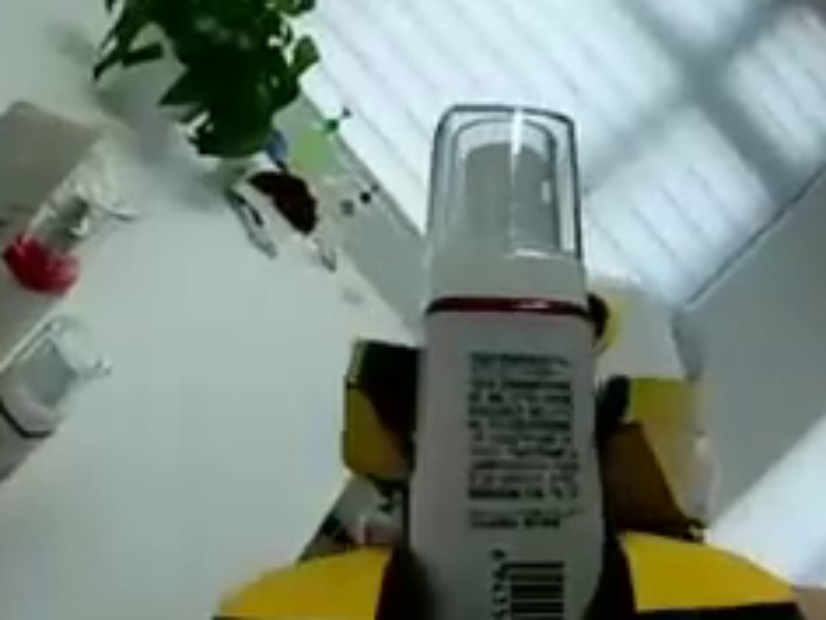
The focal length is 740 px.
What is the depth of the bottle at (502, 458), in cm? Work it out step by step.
Actual size ≈ 2.7 cm
Endpoints: (418, 458), (596, 458)
Size in pixels = 596 − 418 = 178 px
Depth = focal length × actual size / size in pixels = 740 × 2.7 / 178 = 11.2 cm
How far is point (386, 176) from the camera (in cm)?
254.7
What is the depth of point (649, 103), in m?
2.59
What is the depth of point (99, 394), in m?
0.46
